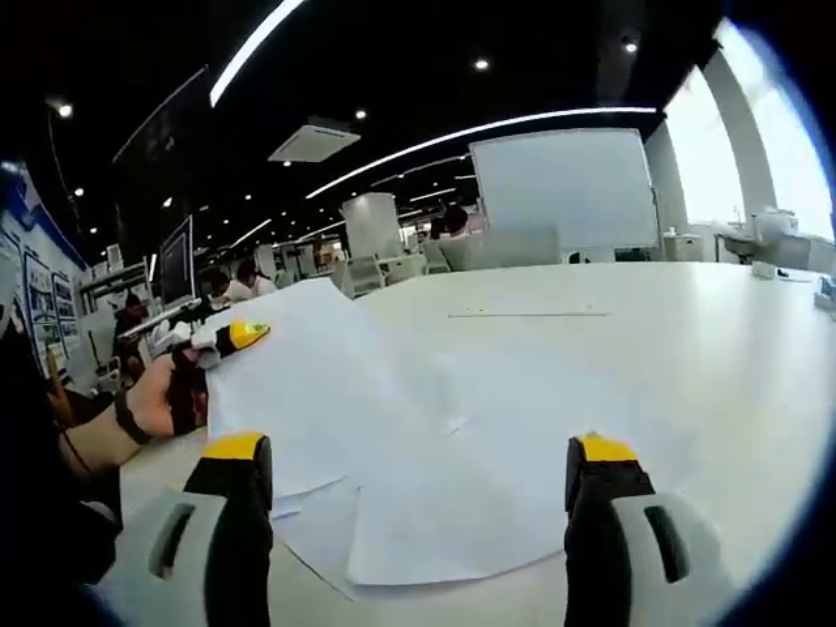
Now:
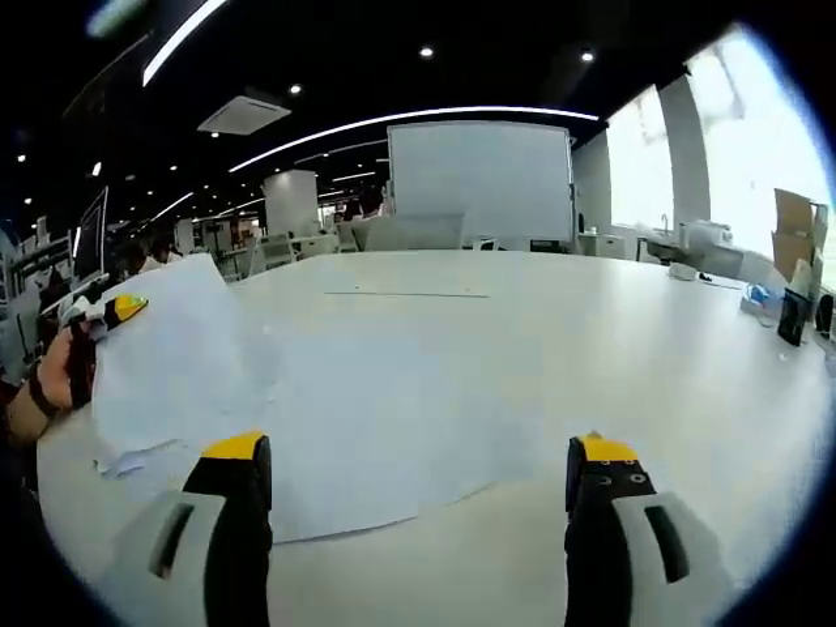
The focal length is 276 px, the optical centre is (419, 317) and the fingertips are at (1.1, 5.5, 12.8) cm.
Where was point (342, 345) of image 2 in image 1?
[496, 370]
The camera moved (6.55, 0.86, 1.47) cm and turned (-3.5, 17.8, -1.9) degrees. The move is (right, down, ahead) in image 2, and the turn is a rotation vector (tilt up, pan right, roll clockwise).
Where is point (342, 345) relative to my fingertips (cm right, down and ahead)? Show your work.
In image 1: (496, 370)
Lens distortion: too large to triangulate
Depth ≈ 28.3 cm
Right of the camera ≈ -8.1 cm
Down from the camera ≈ 3.0 cm
From the fingertips = (right, down, depth) - fingertips = (-8.1, 3.0, 28.3) - (1.1, 5.5, 12.8) = (-9.2, -2.5, 15.5) cm
Is that point where the fingertips would close? no
